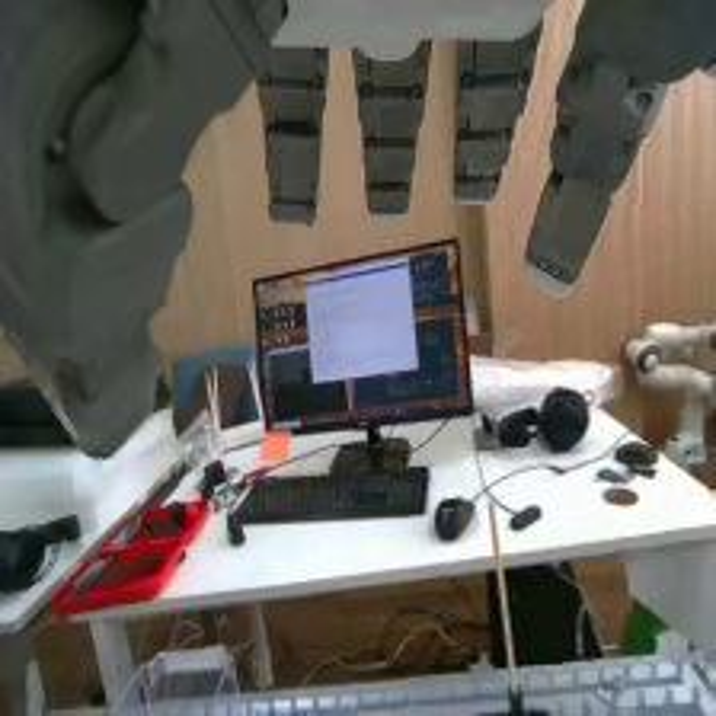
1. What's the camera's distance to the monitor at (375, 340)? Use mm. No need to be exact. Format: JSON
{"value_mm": 1076}
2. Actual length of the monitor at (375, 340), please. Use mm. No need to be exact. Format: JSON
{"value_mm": 518}
